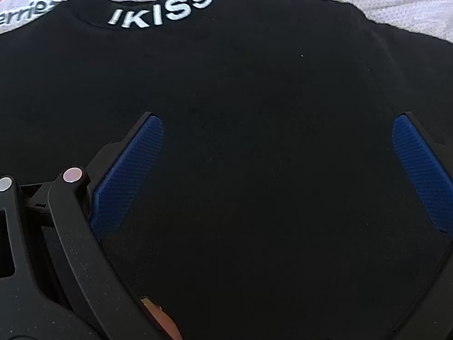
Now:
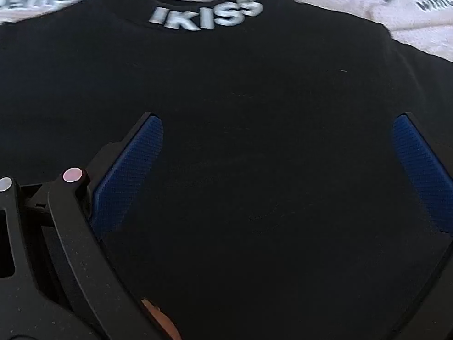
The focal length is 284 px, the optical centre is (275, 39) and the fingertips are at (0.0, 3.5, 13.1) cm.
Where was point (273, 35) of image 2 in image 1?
[233, 24]
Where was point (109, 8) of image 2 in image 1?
[73, 15]
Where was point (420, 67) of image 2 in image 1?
[401, 47]
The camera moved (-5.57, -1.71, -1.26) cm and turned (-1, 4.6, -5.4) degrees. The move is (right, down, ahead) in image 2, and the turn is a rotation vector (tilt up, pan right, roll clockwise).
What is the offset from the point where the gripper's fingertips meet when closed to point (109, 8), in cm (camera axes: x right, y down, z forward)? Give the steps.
Match in image 1: (73, 15)
Lens distortion: too large to triangulate
Depth ≈ 19.8 cm
Right of the camera ≈ -13.3 cm
Down from the camera ≈ -2.4 cm
From the fingertips = (right, down, depth) - fingertips = (-13.3, -2.4, 19.8) - (0.0, 3.5, 13.1) = (-13.3, -5.9, 6.7) cm
Between the fingers? no
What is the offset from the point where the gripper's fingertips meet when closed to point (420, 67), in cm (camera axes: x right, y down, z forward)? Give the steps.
Match in image 1: (401, 47)
Lens distortion: too large to triangulate
Depth ≈ 26.8 cm
Right of the camera ≈ 15.1 cm
Down from the camera ≈ 3.0 cm
From the fingertips = (right, down, depth) - fingertips = (15.1, 3.0, 26.8) - (0.0, 3.5, 13.1) = (15.1, -0.5, 13.7) cm
Between the fingers? no
